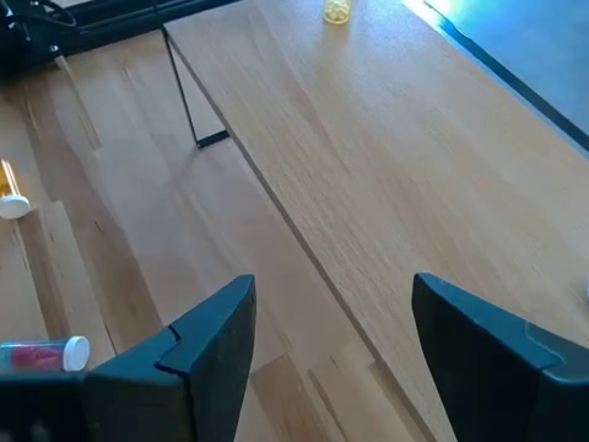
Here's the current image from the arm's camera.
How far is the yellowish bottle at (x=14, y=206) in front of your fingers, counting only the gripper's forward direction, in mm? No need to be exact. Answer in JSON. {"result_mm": 264}
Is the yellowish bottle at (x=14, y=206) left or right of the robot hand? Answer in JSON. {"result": "left"}
